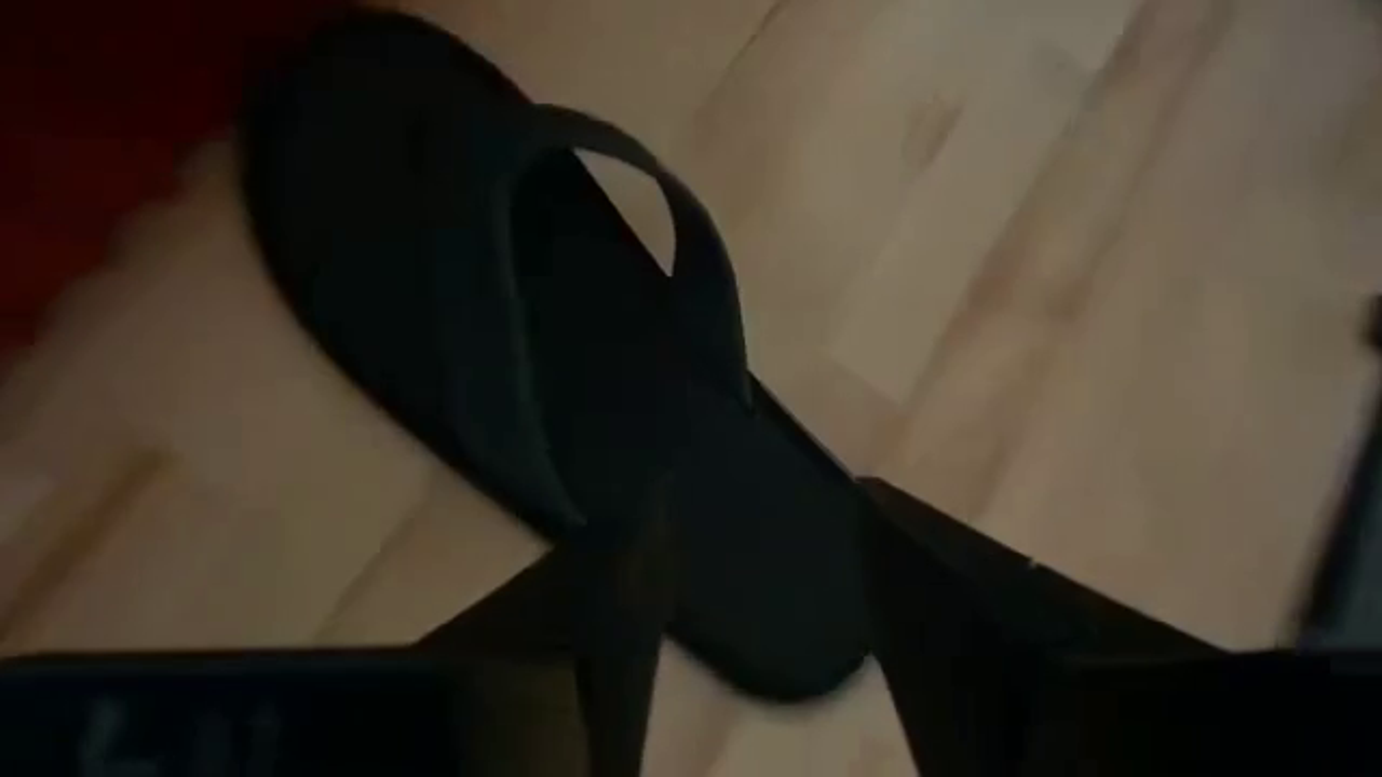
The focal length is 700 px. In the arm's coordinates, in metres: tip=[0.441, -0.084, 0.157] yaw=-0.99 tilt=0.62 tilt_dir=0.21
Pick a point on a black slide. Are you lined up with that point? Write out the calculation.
Black slide: pixel (482, 294)
Where the gripper would land if it went straight down: (622, 538)
Gap right in the picture ~ -0.052 m
Gap up in the picture ~ 0.082 m
Picture right, in the arm's axes = (cos(yaw), sin(yaw)) = (cos(-0.99), sin(-0.99)) = (0.549, -0.836)
Picture up, in the arm's axes = (-sin(yaw), cos(yaw)) = (0.836, 0.549)
Move = gap right * picture right + gap up * picture up = -0.052 * (0.549, -0.836) + 0.082 * (0.836, 0.549) = (0.040, 0.088) m
New position = tip + move = (0.441, -0.084) + (0.040, 0.088) = (0.481, 0.004) m
Length of the move = sqrt(0.040**2 + 0.088**2) = 0.097 m
Lined up (within 0.02 m)? 0.097 >= 0.02, so no
